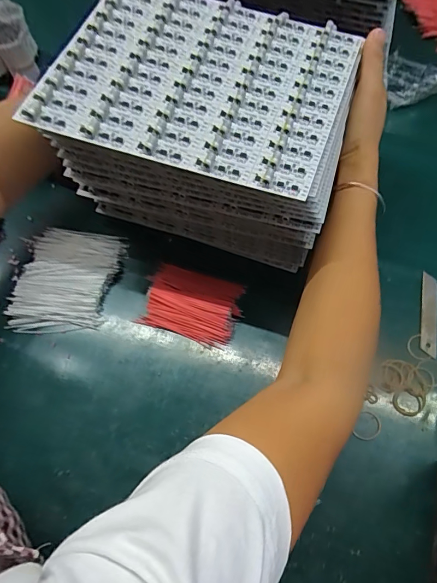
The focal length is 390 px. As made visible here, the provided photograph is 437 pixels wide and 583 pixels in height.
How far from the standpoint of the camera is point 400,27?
0.603 metres

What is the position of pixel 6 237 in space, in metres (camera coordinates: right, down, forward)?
(-0.221, -0.045, 0.500)

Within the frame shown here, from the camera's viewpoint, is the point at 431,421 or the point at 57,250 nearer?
the point at 431,421

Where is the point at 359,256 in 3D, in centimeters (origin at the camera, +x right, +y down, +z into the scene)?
(12.5, -2.7, 33.7)

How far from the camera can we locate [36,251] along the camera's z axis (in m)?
0.479

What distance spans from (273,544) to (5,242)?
0.441 meters

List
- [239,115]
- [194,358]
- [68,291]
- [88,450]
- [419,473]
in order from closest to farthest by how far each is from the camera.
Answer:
[239,115] → [419,473] → [88,450] → [194,358] → [68,291]

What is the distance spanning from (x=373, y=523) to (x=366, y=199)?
294 mm

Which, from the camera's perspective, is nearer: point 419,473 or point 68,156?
point 419,473

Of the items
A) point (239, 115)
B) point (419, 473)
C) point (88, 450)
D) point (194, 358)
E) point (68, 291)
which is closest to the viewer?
point (239, 115)

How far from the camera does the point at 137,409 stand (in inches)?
15.12

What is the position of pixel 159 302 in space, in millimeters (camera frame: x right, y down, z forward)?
(-56, 20, 428)

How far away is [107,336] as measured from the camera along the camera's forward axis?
1.393 feet

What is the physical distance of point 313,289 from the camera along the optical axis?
326mm

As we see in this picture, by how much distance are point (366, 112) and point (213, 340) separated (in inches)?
10.37

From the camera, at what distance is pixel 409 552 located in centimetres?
27.5

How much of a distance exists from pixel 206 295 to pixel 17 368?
19.4cm

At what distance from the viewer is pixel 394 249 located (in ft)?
1.440

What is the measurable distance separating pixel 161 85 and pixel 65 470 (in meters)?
0.311

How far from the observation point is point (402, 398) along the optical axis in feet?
1.140

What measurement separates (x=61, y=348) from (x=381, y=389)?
32.1 cm

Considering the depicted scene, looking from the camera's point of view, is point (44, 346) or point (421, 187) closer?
point (44, 346)

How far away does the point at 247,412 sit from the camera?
249mm
